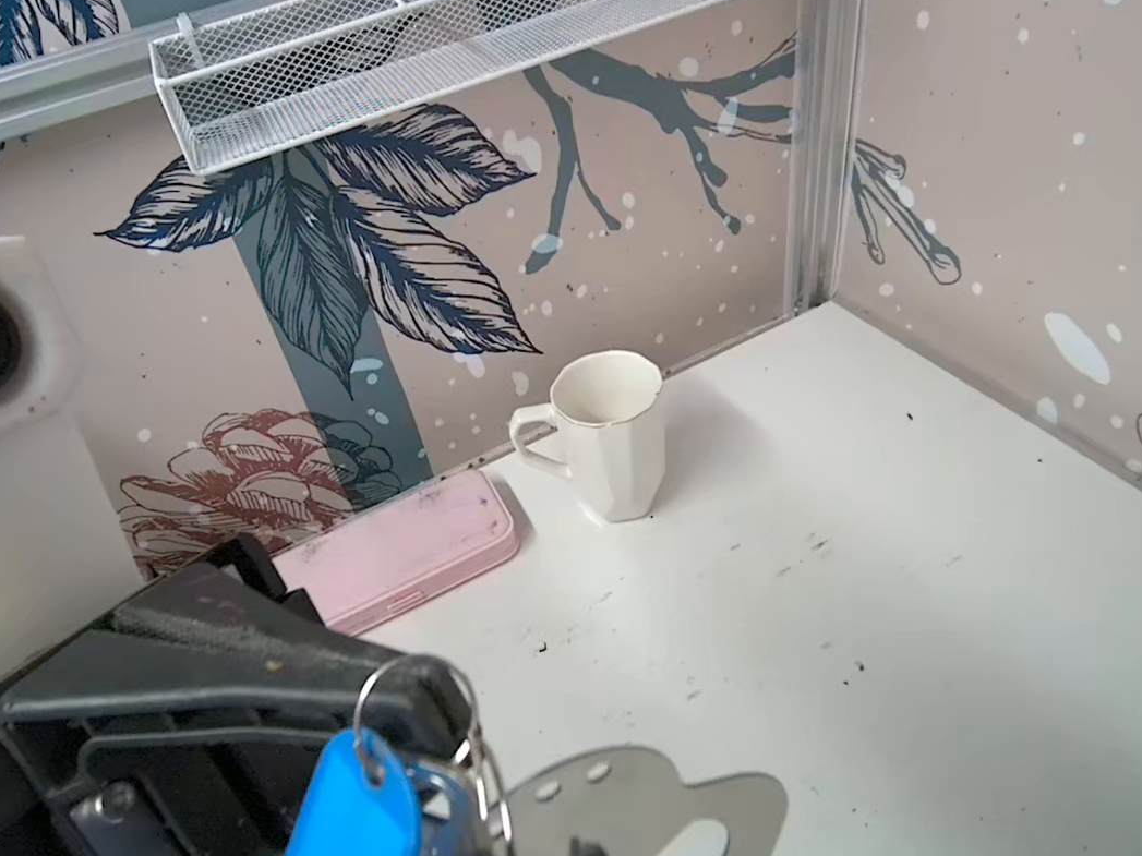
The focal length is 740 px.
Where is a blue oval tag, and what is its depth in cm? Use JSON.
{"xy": [352, 851], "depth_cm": 10.1}
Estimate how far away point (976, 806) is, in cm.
41.0
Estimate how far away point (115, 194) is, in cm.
51.5
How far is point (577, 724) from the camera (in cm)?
48.7
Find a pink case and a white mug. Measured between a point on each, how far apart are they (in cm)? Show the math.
Pink case: pixel (424, 542), depth ≈ 58.8 cm
White mug: pixel (606, 387), depth ≈ 57.4 cm
Difference across the image ≈ 18.4 cm
Depth difference = 58.8 - 57.4 = 1.4 cm
Straight-line distance = √(difference across the image² + depth difference²) = √(18.4² + 1.4²) = 18.5 cm
